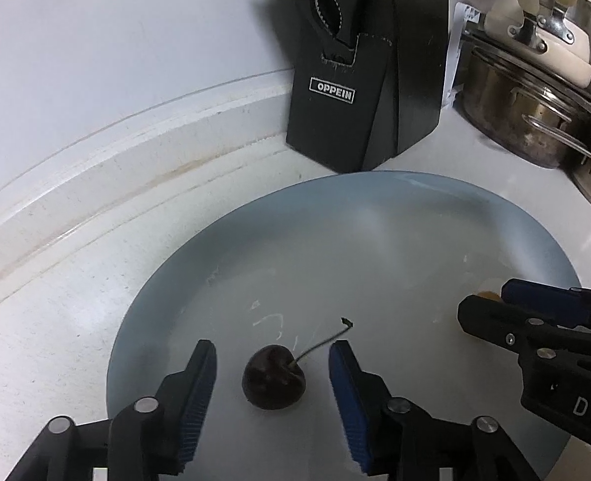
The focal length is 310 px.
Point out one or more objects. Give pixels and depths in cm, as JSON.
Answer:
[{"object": "blue-grey plate", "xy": [501, 231], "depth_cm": 20.2}, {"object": "white counter", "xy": [42, 341], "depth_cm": 13.9}]

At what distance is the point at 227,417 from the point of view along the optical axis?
0.395 feet

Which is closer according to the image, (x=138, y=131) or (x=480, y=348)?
(x=480, y=348)

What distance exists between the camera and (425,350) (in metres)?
0.15

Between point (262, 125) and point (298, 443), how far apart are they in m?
0.26

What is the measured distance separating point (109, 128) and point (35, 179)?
0.07m

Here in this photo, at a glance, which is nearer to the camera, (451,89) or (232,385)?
(232,385)

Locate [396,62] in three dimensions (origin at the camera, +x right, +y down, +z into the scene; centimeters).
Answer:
(7.3, -12.6, 18.1)

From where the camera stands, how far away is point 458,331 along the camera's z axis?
0.15 metres

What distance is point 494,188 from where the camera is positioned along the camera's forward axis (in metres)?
0.26

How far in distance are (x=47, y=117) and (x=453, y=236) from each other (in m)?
0.31

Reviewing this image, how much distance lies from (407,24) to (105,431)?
0.26 meters

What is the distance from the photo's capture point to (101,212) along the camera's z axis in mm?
215

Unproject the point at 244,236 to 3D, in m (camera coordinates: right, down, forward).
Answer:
(-0.030, -0.002, 0.177)

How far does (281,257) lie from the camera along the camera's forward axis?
182 mm

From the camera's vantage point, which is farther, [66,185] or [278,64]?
[278,64]

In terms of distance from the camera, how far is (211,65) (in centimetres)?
21.9

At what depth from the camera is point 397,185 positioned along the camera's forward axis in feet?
0.69
